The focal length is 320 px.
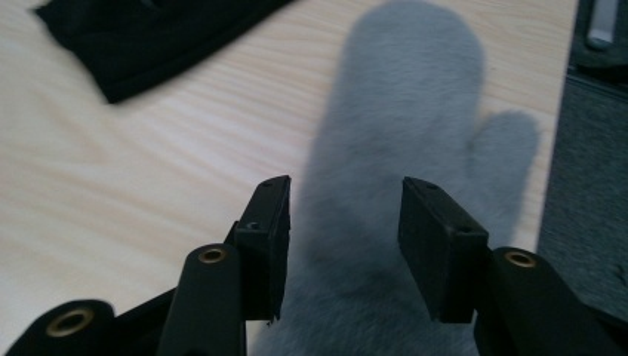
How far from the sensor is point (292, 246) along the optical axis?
0.153 meters

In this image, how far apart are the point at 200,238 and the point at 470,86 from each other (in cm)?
17.2

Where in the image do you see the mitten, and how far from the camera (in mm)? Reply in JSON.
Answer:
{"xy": [411, 111], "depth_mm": 183}

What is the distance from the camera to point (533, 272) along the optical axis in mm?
63

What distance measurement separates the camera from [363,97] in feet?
0.612

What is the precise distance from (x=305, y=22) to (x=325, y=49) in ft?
0.083

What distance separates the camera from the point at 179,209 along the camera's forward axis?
6.23 inches

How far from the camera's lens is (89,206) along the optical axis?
157mm

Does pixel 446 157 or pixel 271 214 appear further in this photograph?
pixel 446 157

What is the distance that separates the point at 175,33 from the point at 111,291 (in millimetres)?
141

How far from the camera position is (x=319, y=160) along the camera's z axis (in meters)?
0.170

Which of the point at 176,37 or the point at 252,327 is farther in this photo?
the point at 176,37

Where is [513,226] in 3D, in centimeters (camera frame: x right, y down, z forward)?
(9.8, 2.4, 15.7)

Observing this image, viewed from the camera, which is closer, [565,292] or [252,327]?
[565,292]

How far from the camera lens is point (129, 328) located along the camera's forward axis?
6.1 centimetres

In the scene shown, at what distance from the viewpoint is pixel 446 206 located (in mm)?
83

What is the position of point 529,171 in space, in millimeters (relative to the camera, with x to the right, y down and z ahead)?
(115, -3, 170)

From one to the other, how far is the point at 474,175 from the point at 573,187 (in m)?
0.966
